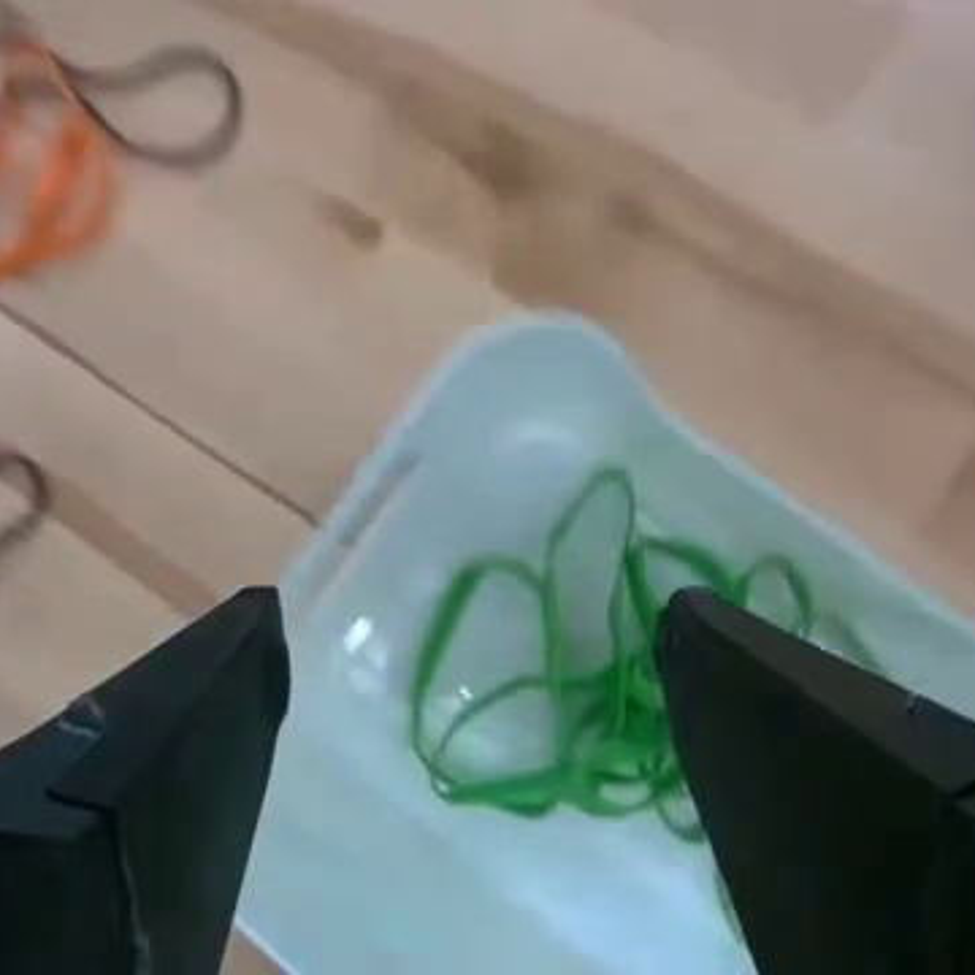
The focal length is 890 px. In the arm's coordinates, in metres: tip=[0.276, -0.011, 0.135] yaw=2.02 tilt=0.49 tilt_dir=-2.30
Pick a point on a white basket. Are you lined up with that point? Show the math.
White basket: pixel (418, 884)
Where the gripper would land: (545, 595)
Error right in the picture ≈ -0.036 m
Error up in the picture ≈ -0.081 m
Picture right, in the arm's axes = (cos(yaw), sin(yaw)) = (cos(2.02), sin(2.02)) = (-0.434, 0.901)
Picture up, in the arm's axes = (-sin(yaw), cos(yaw)) = (-0.901, -0.434)
Move = error right × picture right + error up × picture up = -0.036 × (-0.434, 0.901) + (-0.081) × (-0.901, -0.434) = (0.089, 0.003) m
Goal = tip + move = (0.276, -0.011) + (0.089, 0.003) = (0.365, -0.008) m
Distance to move = √(0.089² + 0.003²) = 0.089 m
Lined up (within 0.02 m)? 0.089 ≥ 0.02, so no
